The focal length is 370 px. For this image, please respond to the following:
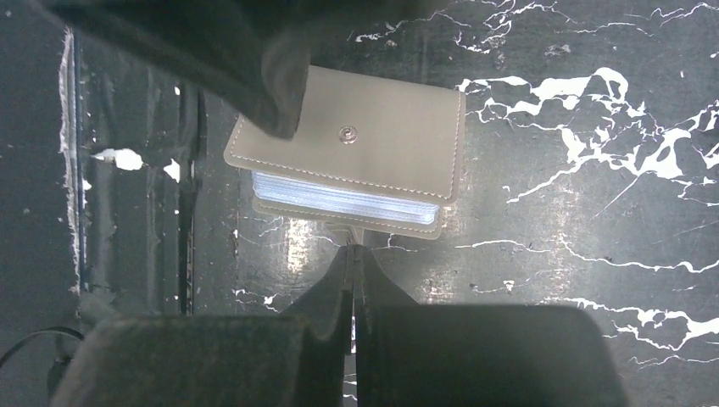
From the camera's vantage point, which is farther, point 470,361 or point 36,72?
point 36,72

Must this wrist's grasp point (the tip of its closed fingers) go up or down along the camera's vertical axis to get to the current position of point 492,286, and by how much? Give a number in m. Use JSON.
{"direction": "down", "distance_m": 0.029}

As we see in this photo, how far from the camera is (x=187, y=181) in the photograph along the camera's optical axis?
0.729ft

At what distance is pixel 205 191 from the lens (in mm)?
222

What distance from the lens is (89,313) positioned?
0.755 ft

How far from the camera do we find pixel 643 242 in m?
0.208

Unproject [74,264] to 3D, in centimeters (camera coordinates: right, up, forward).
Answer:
(-17.8, -3.5, 22.6)

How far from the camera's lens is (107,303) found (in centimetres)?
23.0

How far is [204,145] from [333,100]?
9.1 centimetres

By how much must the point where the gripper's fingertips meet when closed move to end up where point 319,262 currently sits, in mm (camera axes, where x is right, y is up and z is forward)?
(-16, -15, 70)

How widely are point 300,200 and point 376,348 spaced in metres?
0.144

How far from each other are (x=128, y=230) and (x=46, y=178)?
2.24 inches

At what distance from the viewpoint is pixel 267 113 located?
11.1 centimetres

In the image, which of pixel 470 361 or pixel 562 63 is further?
pixel 562 63

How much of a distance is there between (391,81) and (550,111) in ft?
0.302

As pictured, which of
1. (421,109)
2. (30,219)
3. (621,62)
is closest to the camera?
(421,109)

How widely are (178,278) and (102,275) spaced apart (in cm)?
4.9

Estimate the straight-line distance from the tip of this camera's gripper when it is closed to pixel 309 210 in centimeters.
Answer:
4.5

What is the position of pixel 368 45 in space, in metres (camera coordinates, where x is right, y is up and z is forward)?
(0.005, 0.090, 0.204)

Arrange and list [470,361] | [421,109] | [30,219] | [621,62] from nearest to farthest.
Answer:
[470,361]
[421,109]
[621,62]
[30,219]

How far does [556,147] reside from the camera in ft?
0.672

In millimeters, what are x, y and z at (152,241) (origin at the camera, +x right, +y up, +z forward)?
(-129, -21, 226)

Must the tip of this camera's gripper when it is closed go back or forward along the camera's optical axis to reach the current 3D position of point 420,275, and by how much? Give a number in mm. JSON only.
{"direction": "forward", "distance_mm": 67}

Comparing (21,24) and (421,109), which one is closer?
(421,109)

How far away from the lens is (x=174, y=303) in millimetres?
230

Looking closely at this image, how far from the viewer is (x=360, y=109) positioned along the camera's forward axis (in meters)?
0.175

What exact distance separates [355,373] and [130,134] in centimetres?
22.7
